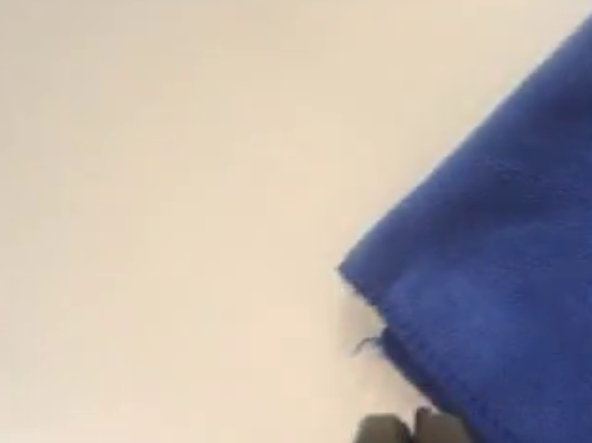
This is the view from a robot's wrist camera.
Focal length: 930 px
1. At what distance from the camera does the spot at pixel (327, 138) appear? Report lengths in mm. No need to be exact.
345 mm
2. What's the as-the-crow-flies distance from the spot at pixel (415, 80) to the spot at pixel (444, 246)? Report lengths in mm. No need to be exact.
69 mm
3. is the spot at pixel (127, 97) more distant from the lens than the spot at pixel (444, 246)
Yes
